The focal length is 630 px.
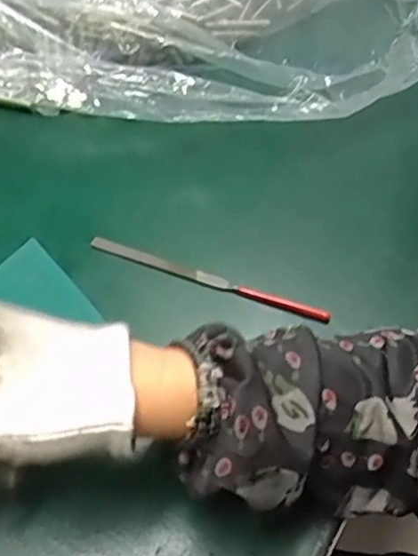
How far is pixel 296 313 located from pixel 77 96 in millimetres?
204

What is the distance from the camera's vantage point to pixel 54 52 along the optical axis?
18.47 inches

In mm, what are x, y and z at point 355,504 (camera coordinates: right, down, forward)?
(71, 110, 305)

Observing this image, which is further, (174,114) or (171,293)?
(174,114)

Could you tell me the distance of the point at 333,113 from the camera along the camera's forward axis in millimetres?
470

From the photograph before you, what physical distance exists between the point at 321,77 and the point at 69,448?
37.4cm

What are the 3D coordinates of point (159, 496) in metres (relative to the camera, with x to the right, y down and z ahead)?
(-0.025, 0.111, 0.319)

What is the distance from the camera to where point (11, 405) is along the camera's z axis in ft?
0.739

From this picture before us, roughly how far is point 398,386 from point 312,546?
96 mm

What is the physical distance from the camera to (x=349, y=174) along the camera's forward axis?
0.472 m

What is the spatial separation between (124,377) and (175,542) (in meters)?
0.115

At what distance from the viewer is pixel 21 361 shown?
23.0cm

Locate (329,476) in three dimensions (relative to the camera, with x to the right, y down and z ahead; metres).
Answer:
(0.055, 0.091, 0.288)

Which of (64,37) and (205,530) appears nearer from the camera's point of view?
(205,530)

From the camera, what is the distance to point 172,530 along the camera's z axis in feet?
1.023

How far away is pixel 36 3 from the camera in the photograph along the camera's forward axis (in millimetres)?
470

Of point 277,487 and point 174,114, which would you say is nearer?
point 277,487

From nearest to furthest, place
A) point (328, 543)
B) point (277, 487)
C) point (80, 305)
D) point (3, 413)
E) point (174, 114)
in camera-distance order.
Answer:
point (3, 413) → point (277, 487) → point (328, 543) → point (80, 305) → point (174, 114)

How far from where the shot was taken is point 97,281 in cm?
39.2

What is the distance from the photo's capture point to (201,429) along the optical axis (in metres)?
0.253

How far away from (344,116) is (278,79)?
0.064 m

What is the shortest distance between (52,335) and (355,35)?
42.7 centimetres

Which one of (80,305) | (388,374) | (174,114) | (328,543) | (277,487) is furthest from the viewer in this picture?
(174,114)
